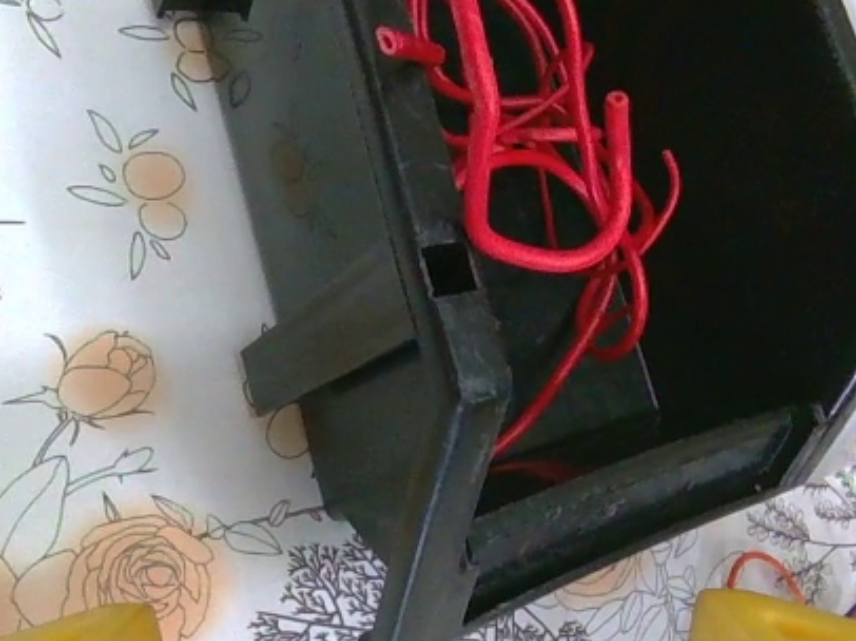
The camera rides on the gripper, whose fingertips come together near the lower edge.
Straight-line range from the fingertips to the black bin at (x=795, y=262): 13.1 centimetres.
